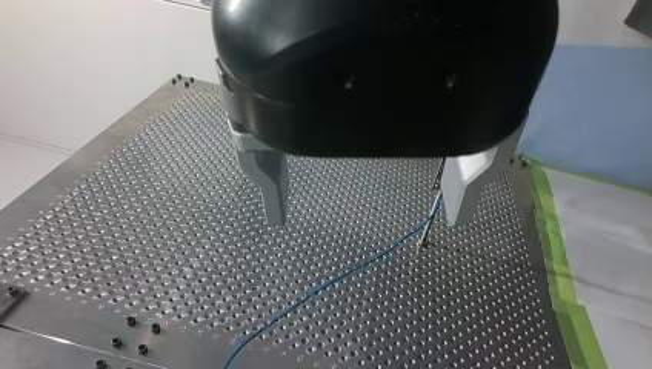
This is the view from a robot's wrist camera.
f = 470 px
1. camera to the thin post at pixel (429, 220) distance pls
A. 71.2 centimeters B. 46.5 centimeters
A.
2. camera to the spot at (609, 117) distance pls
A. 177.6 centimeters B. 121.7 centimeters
B.
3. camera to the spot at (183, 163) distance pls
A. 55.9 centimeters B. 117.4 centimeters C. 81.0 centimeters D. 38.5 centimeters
C.
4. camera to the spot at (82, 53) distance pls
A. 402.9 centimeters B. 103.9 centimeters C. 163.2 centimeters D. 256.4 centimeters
C.
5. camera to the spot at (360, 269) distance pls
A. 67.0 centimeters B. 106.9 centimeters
A.
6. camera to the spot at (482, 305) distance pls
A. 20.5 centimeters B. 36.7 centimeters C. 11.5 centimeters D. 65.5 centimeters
D.
